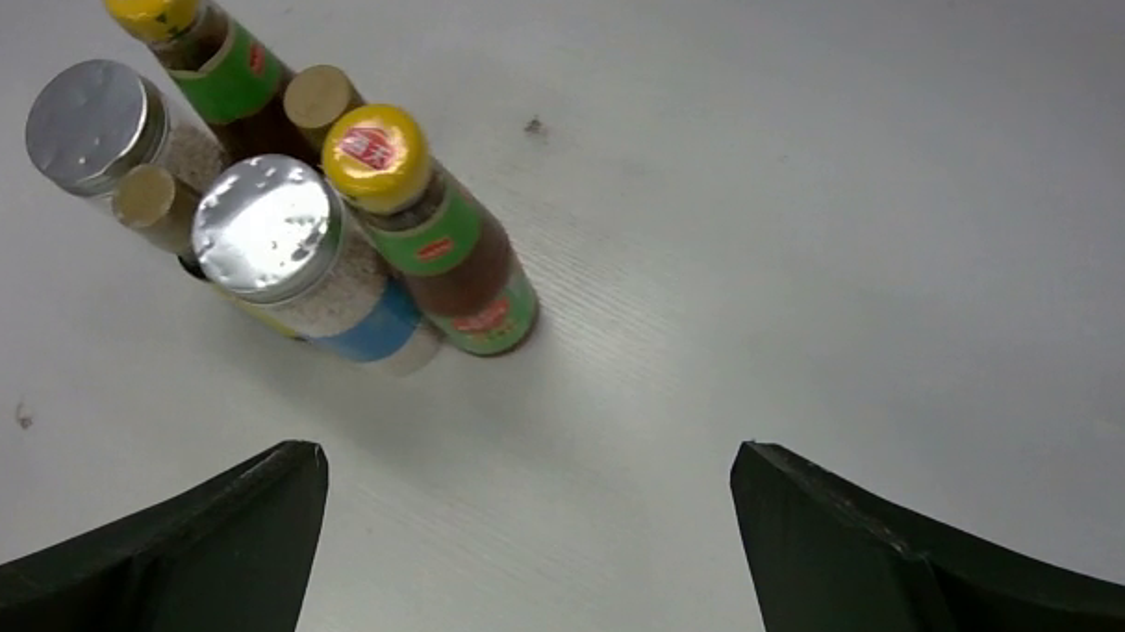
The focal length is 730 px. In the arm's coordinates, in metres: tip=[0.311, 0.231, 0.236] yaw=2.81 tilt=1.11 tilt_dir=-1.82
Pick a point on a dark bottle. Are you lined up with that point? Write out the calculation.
Dark bottle: at (232, 80)
Where the gripper would land if lowered vertically: (605, 510)
Offset right in the picture: about -0.136 m
Offset up in the picture: about 0.166 m
Picture right, in the arm's axes = (cos(yaw), sin(yaw)) = (cos(2.81), sin(2.81)) = (-0.946, 0.326)
Picture up, in the arm's axes = (-sin(yaw), cos(yaw)) = (-0.326, -0.946)
Move = offset right * picture right + offset up * picture up = -0.136 * (-0.946, 0.326) + 0.166 * (-0.326, -0.946) = (0.075, -0.201) m
Target = tip + move = (0.311, 0.231) + (0.075, -0.201) = (0.386, 0.030) m
Length of the move = sqrt(0.075^2 + (-0.201)^2) = 0.215 m
Lined up (within 0.02 m)? 0.215 >= 0.02, so no
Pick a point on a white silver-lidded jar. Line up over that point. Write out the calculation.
White silver-lidded jar: at (278, 243)
Where the gripper would land if lowered vertically: (605, 510)
Offset right in the picture: about -0.109 m
Offset up in the picture: about 0.092 m
Picture right, in the arm's axes = (cos(yaw), sin(yaw)) = (cos(2.81), sin(2.81)) = (-0.946, 0.326)
Picture up, in the arm's axes = (-sin(yaw), cos(yaw)) = (-0.326, -0.946)
Move = offset right * picture right + offset up * picture up = -0.109 * (-0.946, 0.326) + 0.092 * (-0.326, -0.946) = (0.073, -0.123) m
Target = tip + move = (0.311, 0.231) + (0.073, -0.123) = (0.384, 0.108) m
Length of the move = sqrt(0.073^2 + (-0.123)^2) = 0.143 m
Lined up before the move (within 0.02 m)? 0.143 >= 0.02, so no
